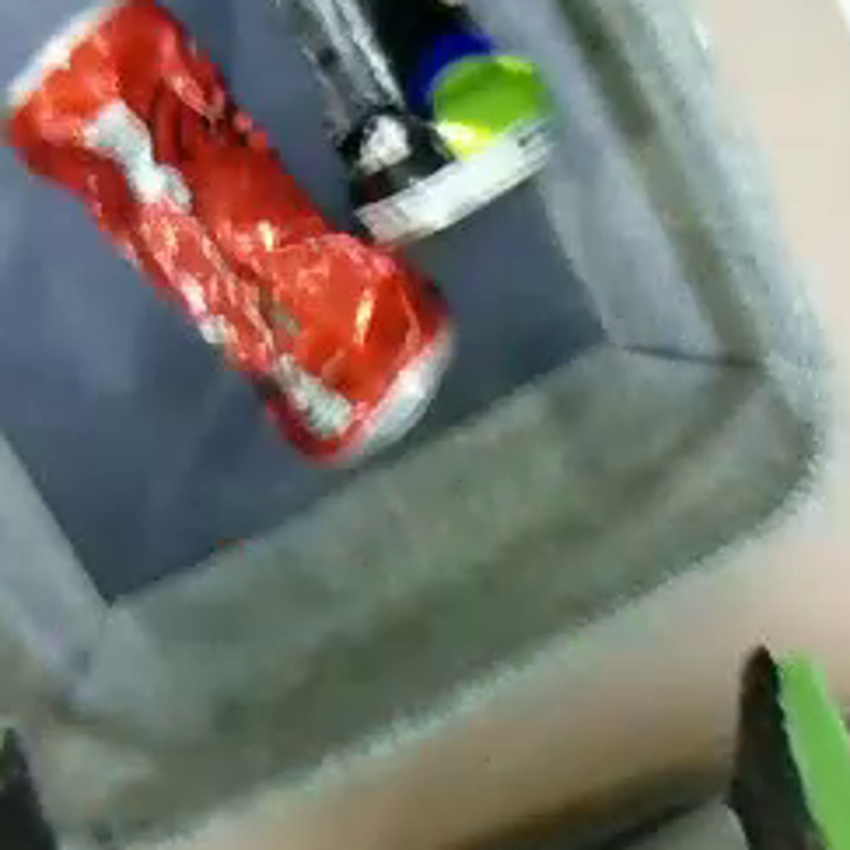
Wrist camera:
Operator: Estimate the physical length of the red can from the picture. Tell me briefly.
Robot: Looks like 124 mm.
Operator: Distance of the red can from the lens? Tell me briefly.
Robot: The camera is 299 mm from the red can.
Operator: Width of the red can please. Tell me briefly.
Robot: Looks like 42 mm.
